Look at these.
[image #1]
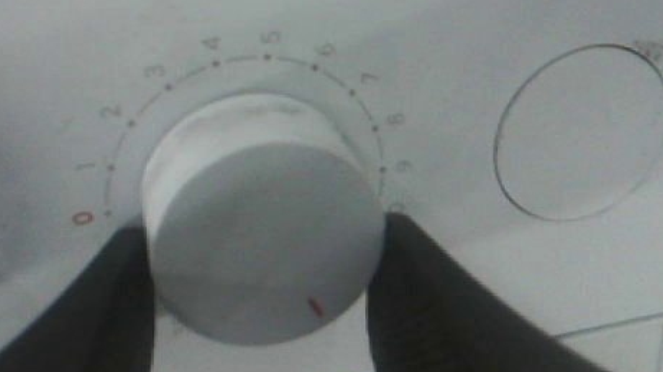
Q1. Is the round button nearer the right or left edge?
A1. right

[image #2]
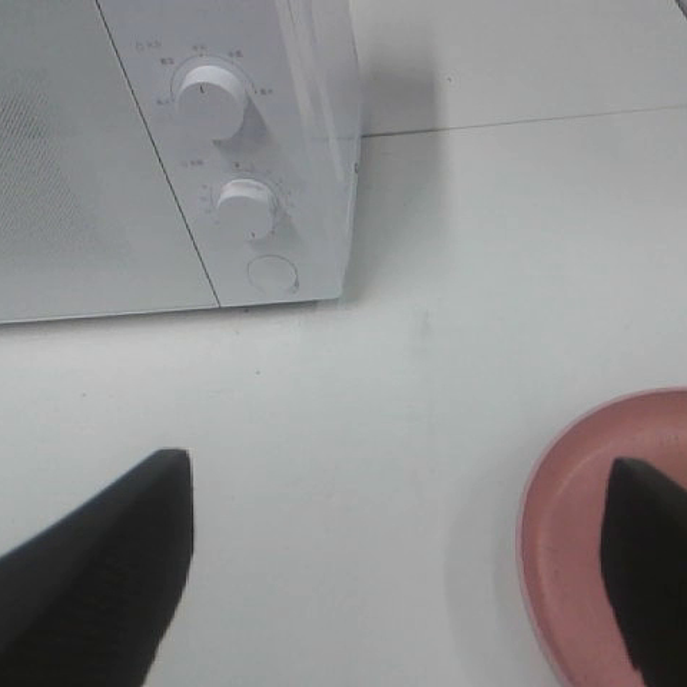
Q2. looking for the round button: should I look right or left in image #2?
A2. left

